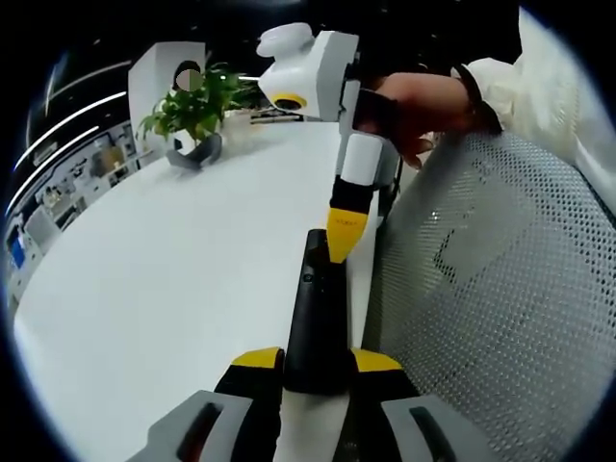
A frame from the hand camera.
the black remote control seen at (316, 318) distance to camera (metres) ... 0.127
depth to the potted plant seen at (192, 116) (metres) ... 0.416
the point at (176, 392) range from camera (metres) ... 0.087
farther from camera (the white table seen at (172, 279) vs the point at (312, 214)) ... point at (312, 214)
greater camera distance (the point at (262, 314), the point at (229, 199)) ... point at (229, 199)
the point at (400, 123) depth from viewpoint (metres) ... 0.116
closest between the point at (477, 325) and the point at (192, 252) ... point at (477, 325)
